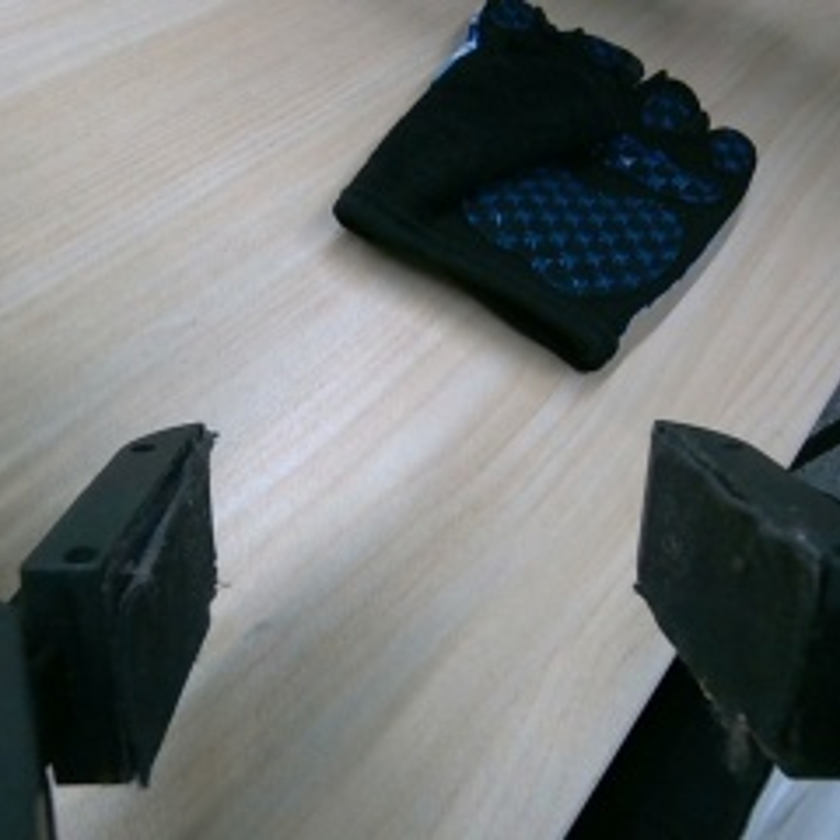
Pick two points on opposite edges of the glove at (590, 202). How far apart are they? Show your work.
Real size ≈ 7.8 cm
Endpoints: (420, 98), (689, 263)
Size in pixels = √((689 − 420)² + (263 − 98)²) = 316 px
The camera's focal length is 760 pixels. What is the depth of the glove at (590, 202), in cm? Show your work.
Distance = focal length × real size ÷ size in pixels = 760 × 7.8 ÷ 316 = 18.8 cm
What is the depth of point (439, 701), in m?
0.128
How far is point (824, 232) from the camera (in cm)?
21.3
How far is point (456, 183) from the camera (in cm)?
17.8
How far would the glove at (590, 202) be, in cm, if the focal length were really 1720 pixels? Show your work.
Distance = focal length × real size ÷ size in pixels = 1720 × 7.8 ÷ 316 = 42.5 cm
